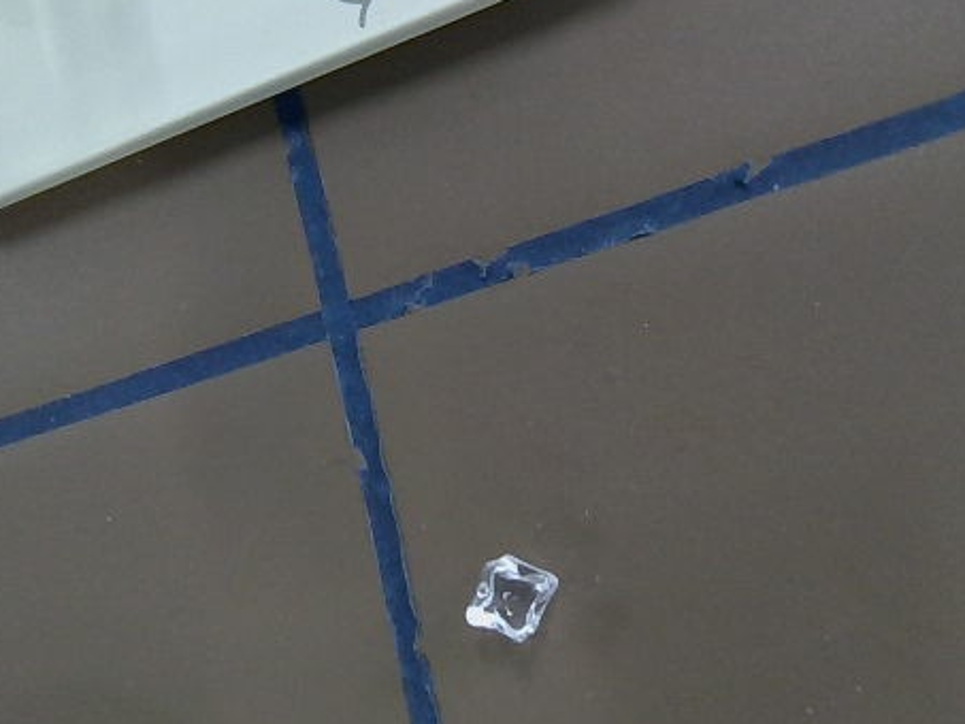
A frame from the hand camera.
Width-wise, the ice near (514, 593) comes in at 2.1 centimetres.
